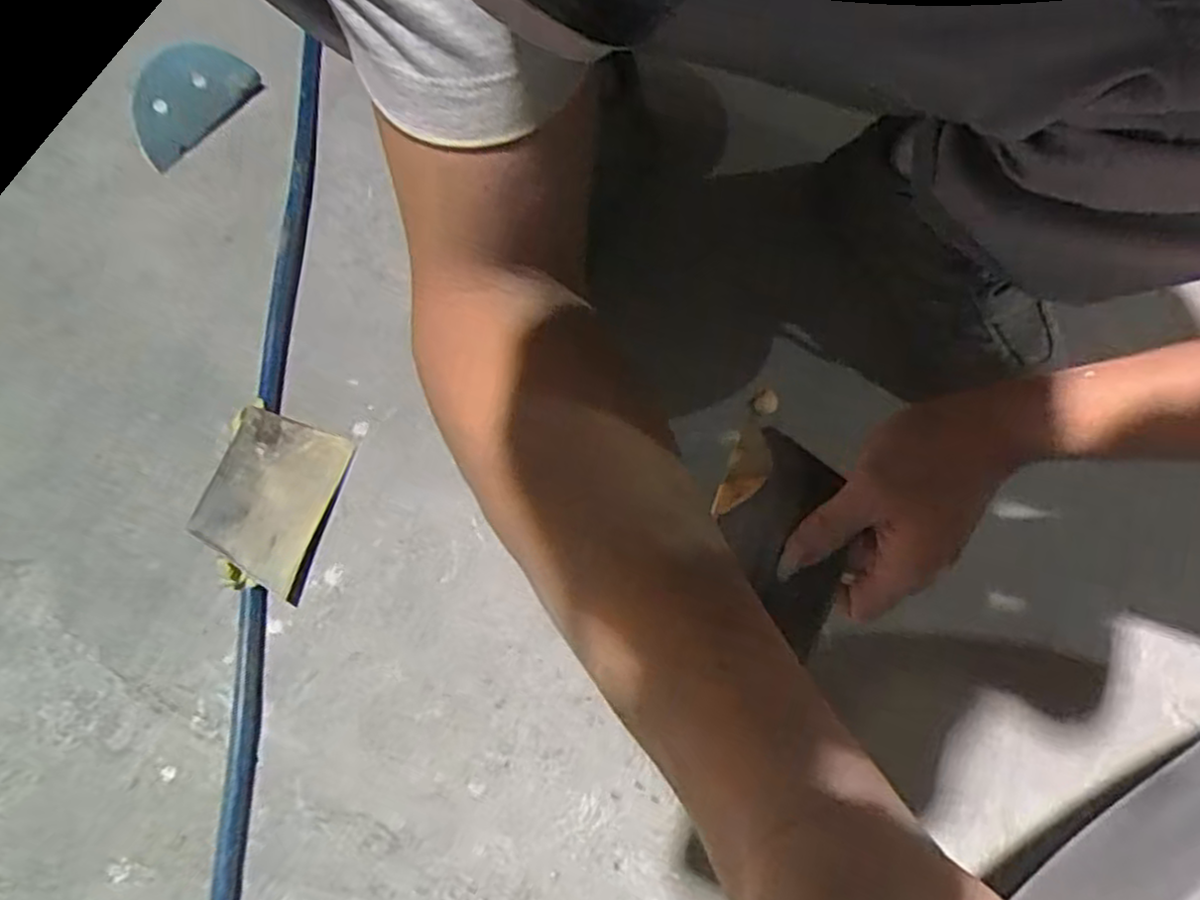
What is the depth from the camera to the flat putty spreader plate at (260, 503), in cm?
49.9
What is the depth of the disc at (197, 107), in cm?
63.2
